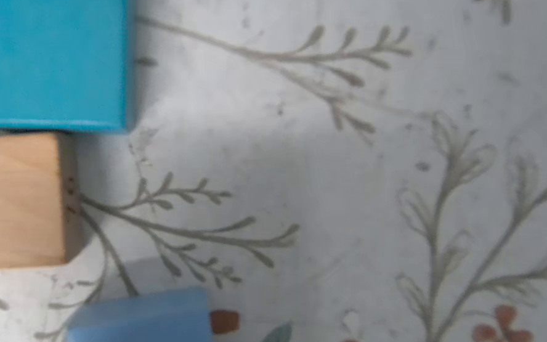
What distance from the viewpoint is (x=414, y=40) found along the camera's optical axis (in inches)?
4.00

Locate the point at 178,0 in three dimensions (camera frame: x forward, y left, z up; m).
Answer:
(0.091, 0.021, 0.034)

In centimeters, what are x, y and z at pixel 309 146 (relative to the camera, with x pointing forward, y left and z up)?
(9.7, -0.7, 0.5)

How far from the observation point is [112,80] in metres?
0.07

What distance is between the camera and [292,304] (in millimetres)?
96

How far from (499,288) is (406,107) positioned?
0.04 m

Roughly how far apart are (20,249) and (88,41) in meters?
0.04

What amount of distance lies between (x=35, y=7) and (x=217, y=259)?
0.06 meters

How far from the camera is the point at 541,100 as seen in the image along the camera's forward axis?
0.352 feet

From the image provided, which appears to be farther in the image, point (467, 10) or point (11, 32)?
point (467, 10)

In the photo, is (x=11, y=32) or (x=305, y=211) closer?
(x=11, y=32)

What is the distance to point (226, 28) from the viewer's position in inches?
3.66

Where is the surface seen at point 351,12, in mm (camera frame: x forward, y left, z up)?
(99, -15, 31)

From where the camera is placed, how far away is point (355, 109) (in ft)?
0.33

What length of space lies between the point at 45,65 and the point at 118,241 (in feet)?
0.12

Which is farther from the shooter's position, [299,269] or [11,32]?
[299,269]

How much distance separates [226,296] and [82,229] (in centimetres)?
3.6

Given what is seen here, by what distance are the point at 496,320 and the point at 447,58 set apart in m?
0.06

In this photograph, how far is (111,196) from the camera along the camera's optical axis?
88 millimetres

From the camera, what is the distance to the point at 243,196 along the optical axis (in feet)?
0.31

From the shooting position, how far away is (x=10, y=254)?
0.07 m
